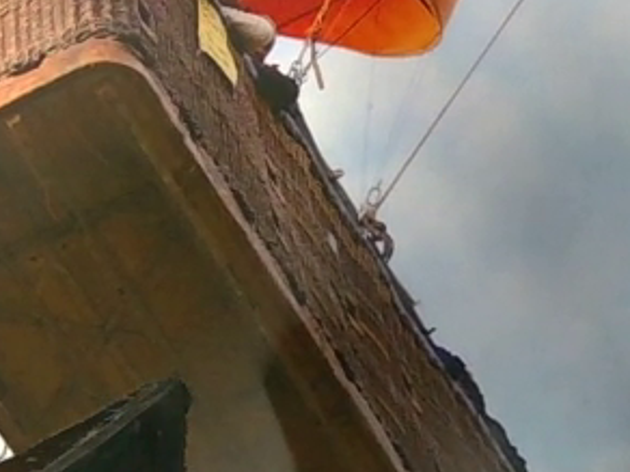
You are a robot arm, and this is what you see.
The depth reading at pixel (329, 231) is 0.171m.
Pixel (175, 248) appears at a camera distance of 0.177m.
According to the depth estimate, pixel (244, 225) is 0.170m from the camera.
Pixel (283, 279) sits 0.169m from the camera.
